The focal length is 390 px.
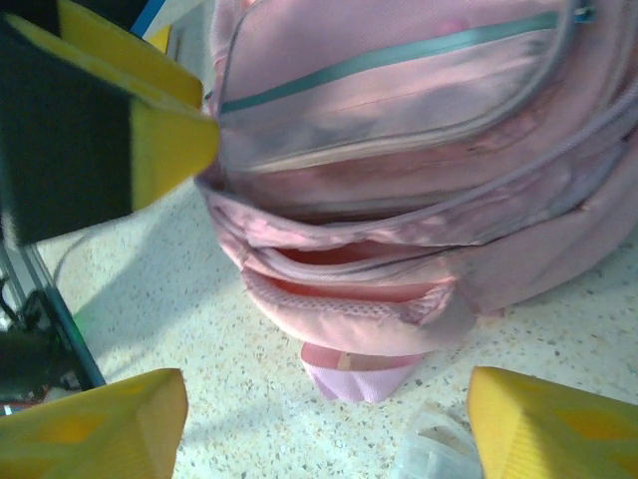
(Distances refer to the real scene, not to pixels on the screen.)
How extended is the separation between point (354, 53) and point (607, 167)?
14.1cm

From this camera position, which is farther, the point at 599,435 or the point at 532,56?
the point at 532,56

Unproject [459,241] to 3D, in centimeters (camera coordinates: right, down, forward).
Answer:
(5.9, -0.1, 16.7)

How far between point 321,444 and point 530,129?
21.1 cm

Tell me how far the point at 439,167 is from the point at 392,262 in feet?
0.169

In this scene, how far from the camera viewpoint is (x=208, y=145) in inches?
5.29

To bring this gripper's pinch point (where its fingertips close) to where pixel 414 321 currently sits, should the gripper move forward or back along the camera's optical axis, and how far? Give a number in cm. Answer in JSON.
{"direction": "forward", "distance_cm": 8.0}

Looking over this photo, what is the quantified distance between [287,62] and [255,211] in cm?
11.4

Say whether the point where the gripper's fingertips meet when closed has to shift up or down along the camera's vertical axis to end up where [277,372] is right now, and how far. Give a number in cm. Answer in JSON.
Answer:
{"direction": "down", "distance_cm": 5.6}

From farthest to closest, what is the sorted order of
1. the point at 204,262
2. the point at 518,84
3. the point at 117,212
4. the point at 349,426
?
the point at 204,262, the point at 349,426, the point at 518,84, the point at 117,212

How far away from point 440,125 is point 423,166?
0.025m

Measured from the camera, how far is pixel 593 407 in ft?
0.230

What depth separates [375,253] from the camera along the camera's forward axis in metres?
0.192

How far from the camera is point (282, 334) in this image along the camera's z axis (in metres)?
0.279

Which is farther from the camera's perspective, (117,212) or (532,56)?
(532,56)

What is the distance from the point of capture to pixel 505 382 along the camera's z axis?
0.260 ft

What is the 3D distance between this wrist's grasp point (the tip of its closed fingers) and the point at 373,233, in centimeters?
8.6

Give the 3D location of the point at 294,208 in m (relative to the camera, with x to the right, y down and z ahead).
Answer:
(-0.015, -0.021, 0.229)

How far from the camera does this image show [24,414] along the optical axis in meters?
0.070

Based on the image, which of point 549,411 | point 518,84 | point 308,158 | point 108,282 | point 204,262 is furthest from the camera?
point 108,282

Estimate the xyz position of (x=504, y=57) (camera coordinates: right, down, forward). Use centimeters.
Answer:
(8.0, -8.1, 16.8)

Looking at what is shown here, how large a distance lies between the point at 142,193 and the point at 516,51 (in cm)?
16.2

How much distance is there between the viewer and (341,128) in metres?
0.207

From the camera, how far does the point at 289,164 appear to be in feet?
0.718

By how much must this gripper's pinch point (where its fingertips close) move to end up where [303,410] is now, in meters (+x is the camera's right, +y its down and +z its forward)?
(-0.012, 0.074, 0.161)

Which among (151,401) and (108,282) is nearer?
(151,401)

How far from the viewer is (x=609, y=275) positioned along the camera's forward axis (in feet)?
0.636
